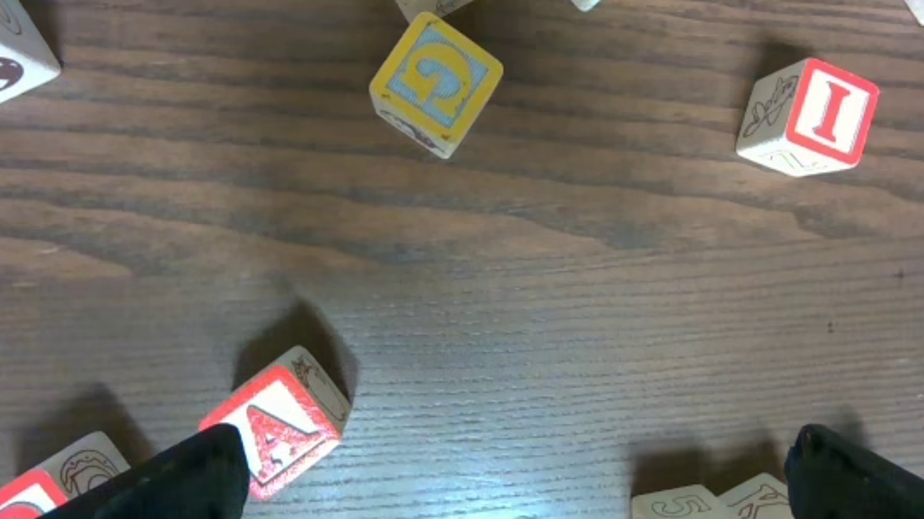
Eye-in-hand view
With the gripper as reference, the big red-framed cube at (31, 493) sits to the left.
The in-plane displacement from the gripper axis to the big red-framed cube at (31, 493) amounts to 130 millimeters to the left and 52 millimeters down.
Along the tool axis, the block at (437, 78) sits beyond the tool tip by 102 millimeters.
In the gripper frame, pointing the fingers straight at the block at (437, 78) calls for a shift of 22 millimeters to the left and 47 millimeters up.
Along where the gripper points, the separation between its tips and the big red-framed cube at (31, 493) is 36 millimeters.
